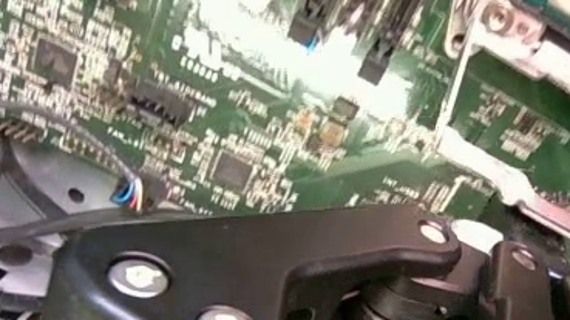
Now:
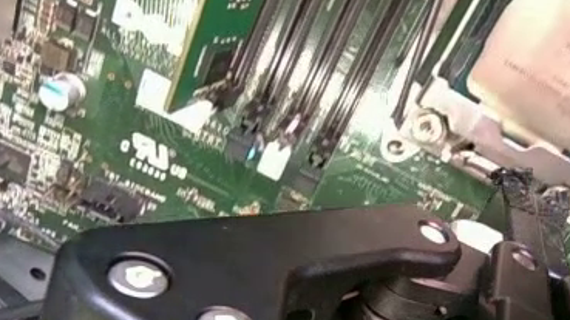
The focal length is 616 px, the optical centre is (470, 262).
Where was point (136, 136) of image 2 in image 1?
[189, 32]
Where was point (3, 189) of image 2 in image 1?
[47, 92]
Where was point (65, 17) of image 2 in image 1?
out of view
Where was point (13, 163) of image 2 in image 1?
[58, 62]
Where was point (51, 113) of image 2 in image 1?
[101, 5]
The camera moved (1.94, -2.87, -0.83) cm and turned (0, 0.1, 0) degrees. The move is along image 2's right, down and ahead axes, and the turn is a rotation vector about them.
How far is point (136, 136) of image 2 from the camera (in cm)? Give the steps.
In image 1: (189, 32)
Lens distortion: small
Corrected for the turn = (189, 32) rotated by (0, -0.1, 0) degrees = (188, 32)
Parallax in y = 32 - 136 = -104 px
Pixels from centre = 32 - 262 = -230 px
Depth = (focal length × move down - pixels from centre × move ahead) / parallax = (616 × (-2.87) - (-230) × (-0.83)) / (-104) = (-1767.92 - 190.9) / (-104) = -1958.82 / (-104) = 18.8 cm
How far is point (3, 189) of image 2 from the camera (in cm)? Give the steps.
In image 1: (47, 92)
Lens distortion: too large to triangulate
Estimated depth ≈ 19.4 cm
